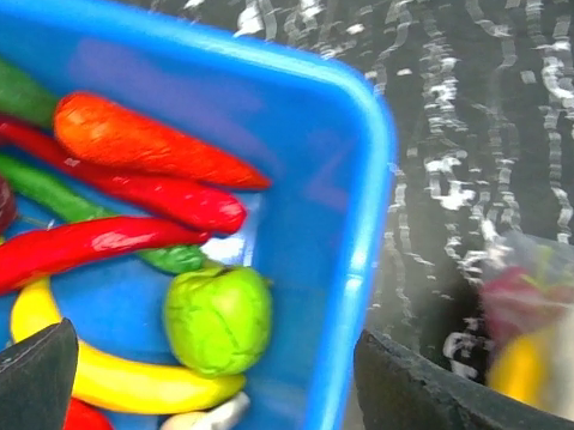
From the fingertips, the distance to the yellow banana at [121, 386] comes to 17.8 cm.
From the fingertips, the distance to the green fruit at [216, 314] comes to 14.0 cm.
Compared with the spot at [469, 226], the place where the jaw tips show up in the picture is lower.
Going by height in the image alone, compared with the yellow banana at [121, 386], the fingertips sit higher.
